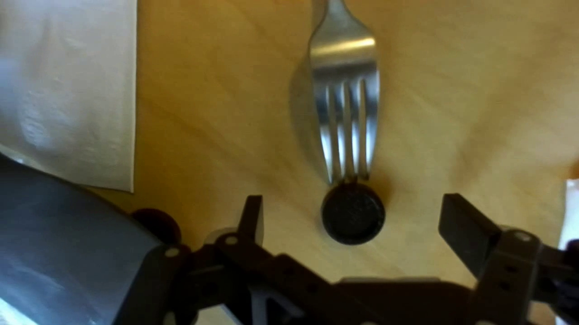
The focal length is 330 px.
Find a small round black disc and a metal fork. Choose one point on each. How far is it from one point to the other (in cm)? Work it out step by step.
Small round black disc: pixel (353, 206), depth: about 15.9 cm
Metal fork: pixel (342, 42), depth: about 12.7 cm
Gap in the image plane: about 6.8 cm
Depth gap = 15.9 - 12.7 = 3.2 cm
Distance = sqrt(gap in the image plane^2 + depth gap^2) = sqrt(6.8^2 + 3.2^2) = 7.5 cm
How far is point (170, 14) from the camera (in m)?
0.142
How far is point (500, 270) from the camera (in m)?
0.092
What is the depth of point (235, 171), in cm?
16.3
